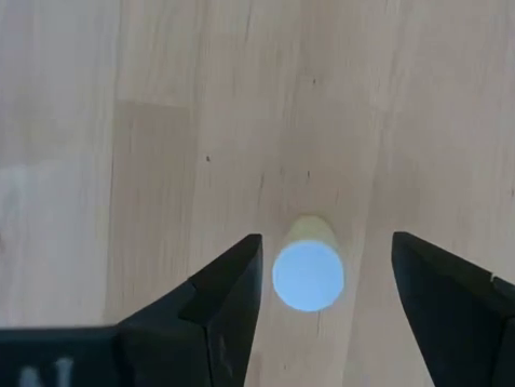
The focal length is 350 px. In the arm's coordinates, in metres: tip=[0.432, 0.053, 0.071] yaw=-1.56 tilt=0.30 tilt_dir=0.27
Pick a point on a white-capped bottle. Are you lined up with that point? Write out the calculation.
White-capped bottle: pixel (309, 275)
Where the gripper would land: (329, 222)
Error right in the image: about -0.008 m
Error up in the image: about -0.012 m
Image right, in the arm's axes = (cos(yaw), sin(yaw)) = (cos(-1.56), sin(-1.56)) = (0.011, -1.000)
Image up, in the arm's axes = (-sin(yaw), cos(yaw)) = (1.000, 0.011)
Move = error right * image right + error up * image up = -0.008 * (0.011, -1.000) + (-0.012) * (1.000, 0.011) = (-0.012, 0.008) m
Goal = tip + move = (0.432, 0.053) + (-0.012, 0.008) = (0.420, 0.061) m
Distance to move = sqrt((-0.012)^2 + 0.008^2) = 0.014 m
Lined up (within 0.02 m)? 0.014 < 0.02, so yes
